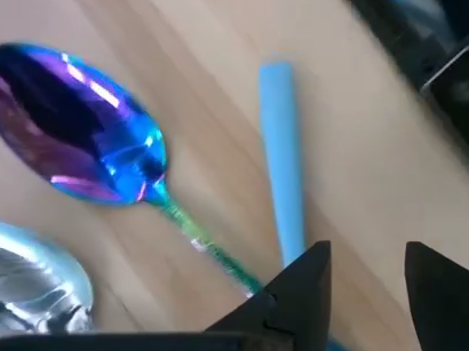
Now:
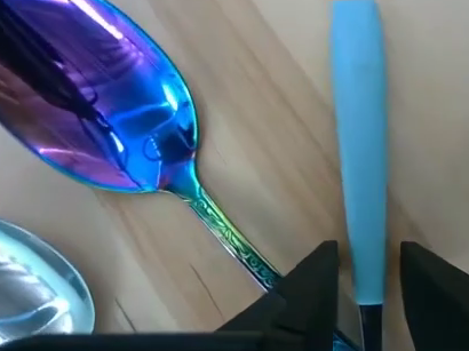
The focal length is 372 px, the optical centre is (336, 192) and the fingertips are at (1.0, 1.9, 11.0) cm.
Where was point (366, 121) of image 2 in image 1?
[287, 151]
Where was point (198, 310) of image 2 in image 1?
[172, 290]
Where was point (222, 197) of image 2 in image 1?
[185, 204]
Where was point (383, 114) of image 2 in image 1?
[299, 146]
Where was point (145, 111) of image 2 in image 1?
[129, 150]
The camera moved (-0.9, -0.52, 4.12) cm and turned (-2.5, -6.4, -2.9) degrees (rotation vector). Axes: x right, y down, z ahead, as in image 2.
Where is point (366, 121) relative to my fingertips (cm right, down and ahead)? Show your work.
Match in image 1: (287, 151)
Lens distortion: small
Without the rotation = (287, 151) rotated by (2.5, 6.4, 2.9) degrees = (331, 133)
Disparity in x = 331 − 366 = -35 px
Pixels from centre = 331 − 336 = -5 px
Depth = (focal length × move right − pixels from centre × move ahead) ÷ disparity = (372 × (-0.9) − (-5) × 4.12) ÷ (-35) = (-334.8 − (-20.6)) ÷ (-35) = -314.2 ÷ (-35) = 9.0 cm
Right of the camera = (x − centre x) × depth ÷ focal length = (366 − 336) × 9.0 ÷ 372 = 0.7 cm
Down from the camera = (y − centre y) × depth ÷ focal length = (121 − 192) × 9.0 ÷ 372 = -1.7 cm
From the fingertips = (right, down, depth) − fingertips = (0.7, -1.7, 9.0) − (1.0, 1.9, 11.0) = (-0.3, -3.6, -2.0) cm
Between the fingers? no
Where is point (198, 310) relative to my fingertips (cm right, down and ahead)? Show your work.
Match in image 1: (172, 290)
Lens distortion: small
Without the rotation = (172, 290) rotated by (2.5, 6.4, 2.9) degrees = (217, 262)
Disparity in y = 262 − 310 = -48 px
Pixels from centre = 262 − 192 = 70 px
Depth = (focal length × move down − pixels from centre × move ahead) ÷ disparity = (372 × (-0.52) − 70 × 4.12) ÷ (-48) = (-193.44 − 288.4) ÷ (-48) = -481.84 ÷ (-48) = 10.0 cm
Right of the camera = (x − centre x) × depth ÷ focal length = (198 − 336) × 10.0 ÷ 372 = -3.7 cm
Down from the camera = (y − centre y) × depth ÷ focal length = (310 − 192) × 10.0 ÷ 372 = 3.2 cm
From the fingertips = (right, down, depth) − fingertips = (-3.7, 3.2, 10.0) − (1.0, 1.9, 11.0) = (-4.7, 1.3, -1.0) cm
Between the fingers? maybe
